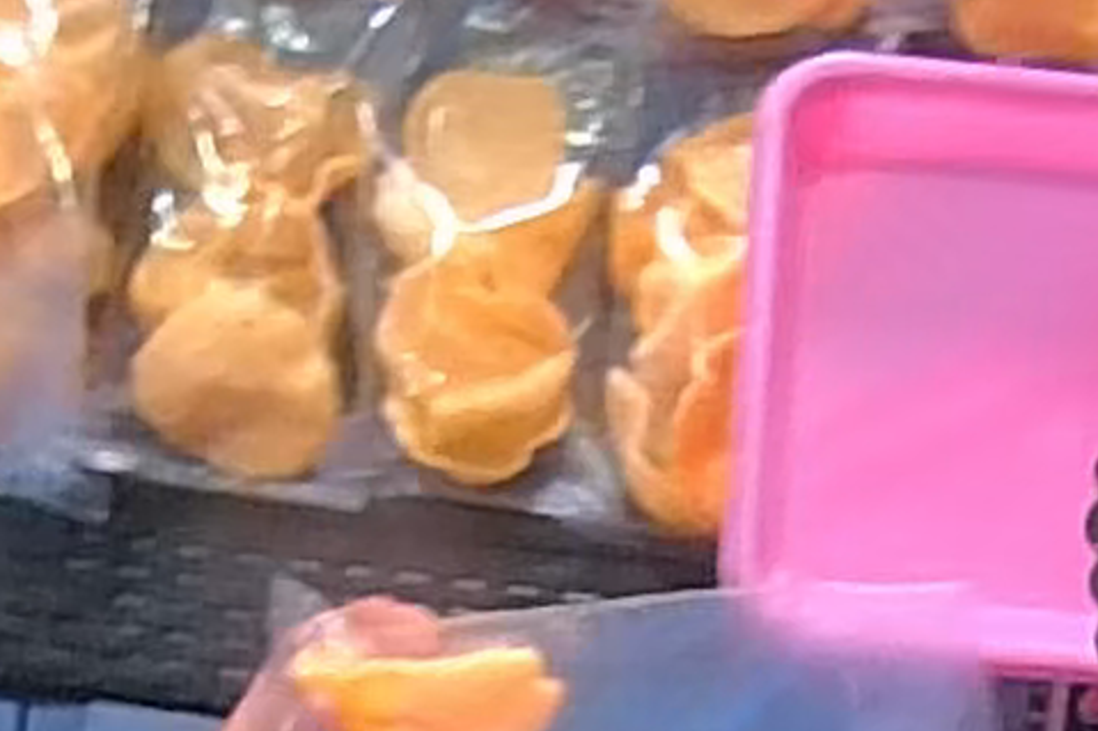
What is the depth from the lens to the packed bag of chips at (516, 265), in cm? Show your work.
Edges: (529, 0), (440, 489)
Actual size across the line of sight ~ 16.7 cm
Apparent size = sqrt((529 - 440)**2 + (489 - 0)**2) = 497 px
Focal length ~ 1800 px
Depth = focal length * actual size / apparent size = 1800 * 16.7 / 497 = 60.5 cm
